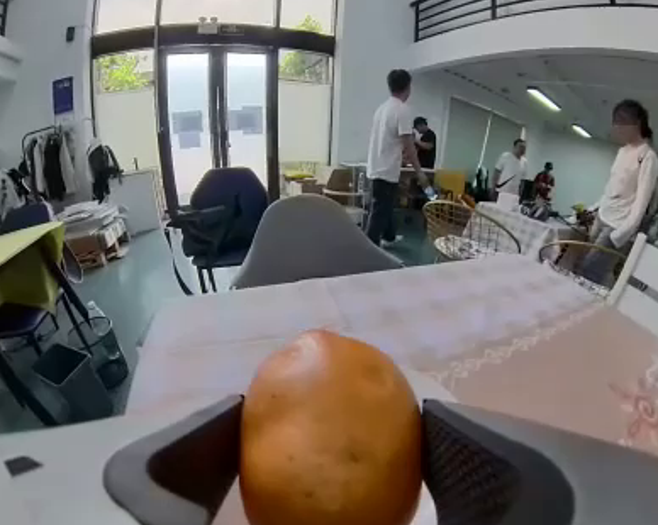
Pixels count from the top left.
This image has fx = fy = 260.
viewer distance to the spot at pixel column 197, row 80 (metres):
3.00
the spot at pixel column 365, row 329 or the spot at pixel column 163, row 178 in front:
spot at pixel column 365, row 329
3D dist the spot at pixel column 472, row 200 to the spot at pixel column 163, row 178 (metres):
5.69
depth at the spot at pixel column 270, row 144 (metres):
3.75
